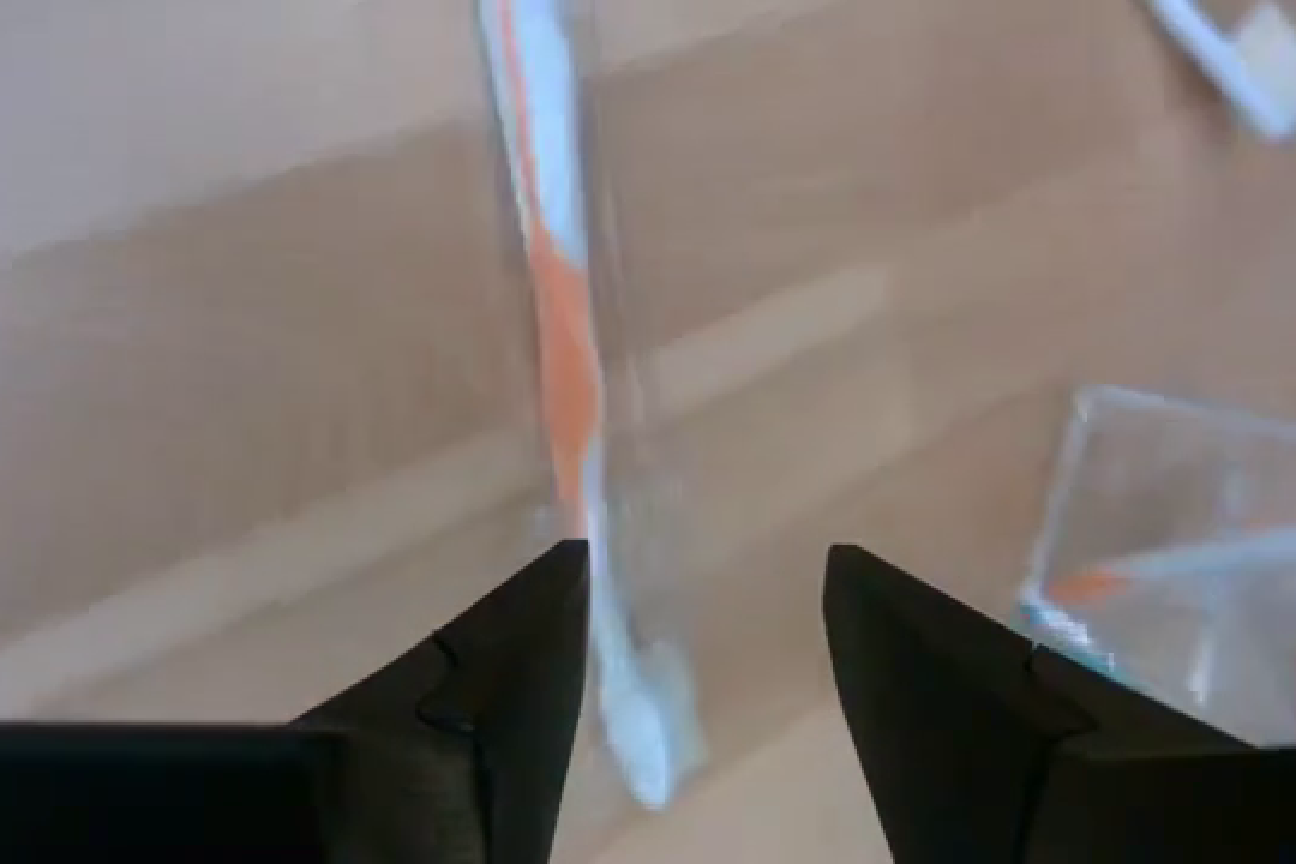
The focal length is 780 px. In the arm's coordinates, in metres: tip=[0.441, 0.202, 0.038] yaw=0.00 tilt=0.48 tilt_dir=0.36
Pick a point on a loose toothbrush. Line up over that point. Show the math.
Loose toothbrush: pixel (567, 361)
Going straight down, the gripper lands at: (599, 510)
Error right in the image ≈ -0.006 m
Error up in the image ≈ 0.028 m
Image right, in the arm's axes = (cos(yaw), sin(yaw)) = (cos(0.00), sin(0.00)) = (1.000, 0.000)
Image up, in the arm's axes = (-sin(yaw), cos(yaw)) = (0.000, 1.000)
Move = error right × image right + error up × image up = -0.006 × (1.000, 0.000) + 0.028 × (0.000, 1.000) = (-0.006, 0.028) m
New position = tip + move = (0.441, 0.202) + (-0.006, 0.028) = (0.435, 0.230) m
Distance to move = √((-0.006)² + 0.028²) = 0.029 m
Lined up already (within 0.02 m)? 0.029 ≥ 0.02, so no
